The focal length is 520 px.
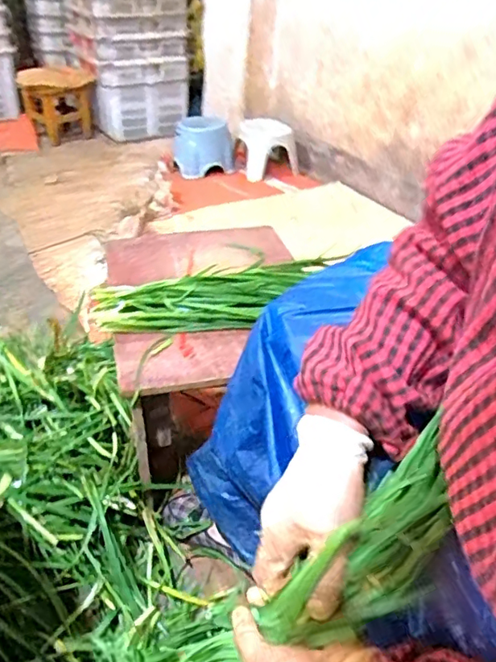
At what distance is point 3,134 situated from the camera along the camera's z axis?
89.08 inches

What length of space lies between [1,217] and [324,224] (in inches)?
40.52

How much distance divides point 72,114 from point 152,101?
0.390 m

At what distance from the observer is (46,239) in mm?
1550

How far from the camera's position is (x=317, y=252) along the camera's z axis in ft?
5.639

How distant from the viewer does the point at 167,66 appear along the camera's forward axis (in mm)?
2098

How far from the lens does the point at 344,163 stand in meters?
1.787

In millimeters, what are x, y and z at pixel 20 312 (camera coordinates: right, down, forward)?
(-557, -45, 1246)

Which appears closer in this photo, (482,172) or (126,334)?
(482,172)

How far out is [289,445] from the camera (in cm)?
51.2

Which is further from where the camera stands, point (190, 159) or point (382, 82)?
point (190, 159)

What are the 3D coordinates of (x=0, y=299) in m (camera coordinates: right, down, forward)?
(-0.633, -0.080, 1.300)

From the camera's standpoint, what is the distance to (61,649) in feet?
1.977

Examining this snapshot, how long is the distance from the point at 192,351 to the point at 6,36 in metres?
2.103

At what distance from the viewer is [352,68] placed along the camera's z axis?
5.786 ft

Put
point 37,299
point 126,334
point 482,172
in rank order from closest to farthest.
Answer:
point 482,172 < point 126,334 < point 37,299

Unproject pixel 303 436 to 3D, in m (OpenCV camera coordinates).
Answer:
(0.042, 0.082, 0.404)

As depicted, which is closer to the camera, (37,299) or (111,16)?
(37,299)

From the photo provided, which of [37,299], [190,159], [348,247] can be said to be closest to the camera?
[37,299]

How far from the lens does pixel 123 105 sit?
6.842ft

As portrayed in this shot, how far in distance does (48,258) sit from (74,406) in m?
0.820

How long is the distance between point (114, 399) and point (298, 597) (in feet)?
1.466

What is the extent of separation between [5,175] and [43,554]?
1651mm
